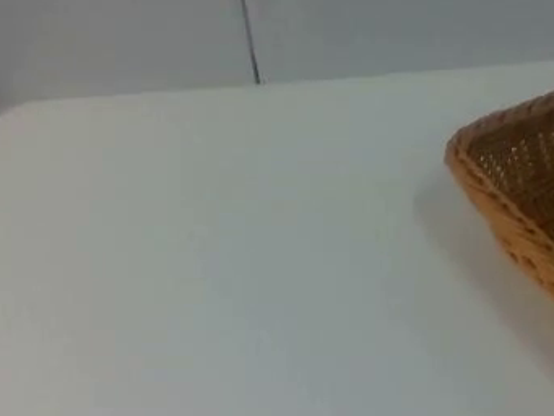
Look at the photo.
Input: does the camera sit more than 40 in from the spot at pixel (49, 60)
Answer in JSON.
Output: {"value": false}
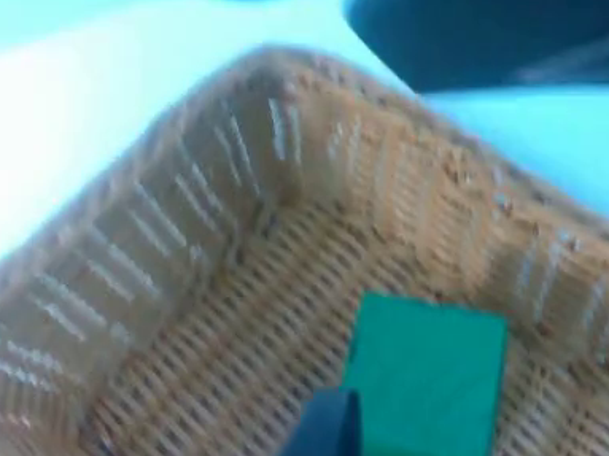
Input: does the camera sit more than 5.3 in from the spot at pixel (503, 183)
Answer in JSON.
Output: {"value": true}
